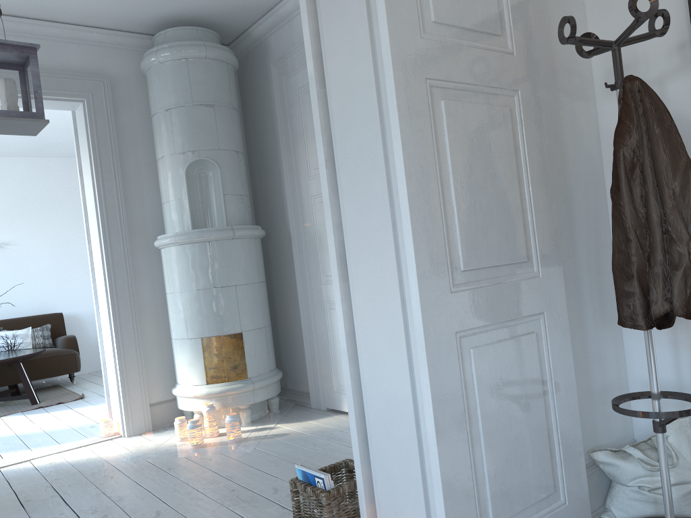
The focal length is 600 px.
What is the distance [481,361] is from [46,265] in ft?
23.4

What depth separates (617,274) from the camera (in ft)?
5.91

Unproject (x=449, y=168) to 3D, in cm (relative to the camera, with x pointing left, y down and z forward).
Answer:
(-30, -29, 172)

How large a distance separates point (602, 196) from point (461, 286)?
0.98m

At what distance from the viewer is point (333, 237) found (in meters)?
1.89

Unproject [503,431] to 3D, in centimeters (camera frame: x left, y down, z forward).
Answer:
(-47, 48, 177)

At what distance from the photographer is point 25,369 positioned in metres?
5.85

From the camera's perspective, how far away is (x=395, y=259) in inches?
66.3

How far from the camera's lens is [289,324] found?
457cm

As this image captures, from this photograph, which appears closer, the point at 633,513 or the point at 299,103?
the point at 633,513

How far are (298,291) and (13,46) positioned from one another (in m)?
2.40

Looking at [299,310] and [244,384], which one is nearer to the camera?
[244,384]

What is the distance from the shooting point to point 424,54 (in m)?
1.68

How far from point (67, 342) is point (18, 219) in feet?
5.73

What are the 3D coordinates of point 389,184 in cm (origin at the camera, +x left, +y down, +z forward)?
(-12, -24, 169)

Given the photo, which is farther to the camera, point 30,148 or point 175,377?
point 30,148

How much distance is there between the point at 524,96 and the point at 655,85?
594mm

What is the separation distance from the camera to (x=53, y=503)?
2.94 meters

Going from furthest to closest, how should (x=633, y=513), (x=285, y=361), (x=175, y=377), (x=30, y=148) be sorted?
(x=30, y=148), (x=285, y=361), (x=175, y=377), (x=633, y=513)

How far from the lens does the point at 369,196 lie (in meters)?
1.75

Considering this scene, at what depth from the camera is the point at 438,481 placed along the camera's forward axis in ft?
5.30

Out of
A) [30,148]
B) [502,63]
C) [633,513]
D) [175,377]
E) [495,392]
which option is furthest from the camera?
[30,148]

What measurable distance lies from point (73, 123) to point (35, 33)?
632 mm
